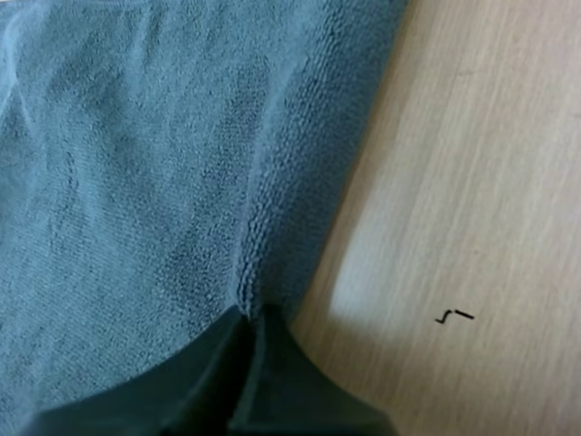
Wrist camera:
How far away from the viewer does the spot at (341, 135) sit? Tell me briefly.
Around 12 cm.
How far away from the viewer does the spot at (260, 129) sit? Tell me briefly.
Around 14 cm.
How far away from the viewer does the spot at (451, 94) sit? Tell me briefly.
Around 11 cm.
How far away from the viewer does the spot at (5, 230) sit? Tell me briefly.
Around 21 cm.
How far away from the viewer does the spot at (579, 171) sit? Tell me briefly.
Around 9 cm.
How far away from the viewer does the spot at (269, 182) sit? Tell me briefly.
Around 12 cm.
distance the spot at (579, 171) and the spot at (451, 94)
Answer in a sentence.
I'd say 4 cm.
